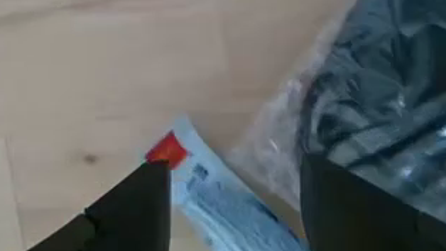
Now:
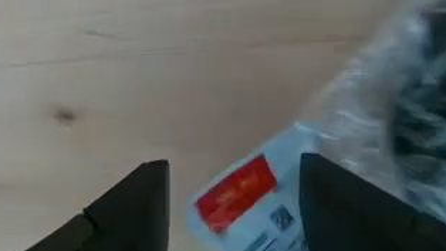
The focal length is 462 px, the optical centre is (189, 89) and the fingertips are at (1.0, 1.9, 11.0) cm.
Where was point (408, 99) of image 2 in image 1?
[303, 135]
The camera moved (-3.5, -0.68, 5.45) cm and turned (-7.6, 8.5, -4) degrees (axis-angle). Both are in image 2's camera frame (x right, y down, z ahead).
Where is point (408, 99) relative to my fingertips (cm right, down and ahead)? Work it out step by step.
Same point in image 1: (303, 135)
Lens distortion: small
With the camera's turn undone = (303, 135) rotated by (7.6, -8.5, 4) degrees = (231, 78)
Disparity in x = 231 − 408 = -177 px
Pixels from centre = 231 − 189 = 42 px
Depth = (focal length × move right − pixels from centre × move ahead) / disparity = (462 × (-3.5) − 42 × 5.45) / (-177) = (-1617 − 228.9) / (-177) = -1845.9 / (-177) = 10.4 cm
Right of the camera = (x − centre x) × depth / focal length = (408 − 189) × 10.4 / 462 = 4.9 cm
Down from the camera = (y − centre y) × depth / focal length = (99 − 89) × 10.4 / 462 = 0.2 cm
From the fingertips = (right, down, depth) − fingertips = (4.9, 0.2, 10.4) − (1.0, 1.9, 11.0) = (3.9, -1.7, -0.6) cm
Between the fingers? maybe
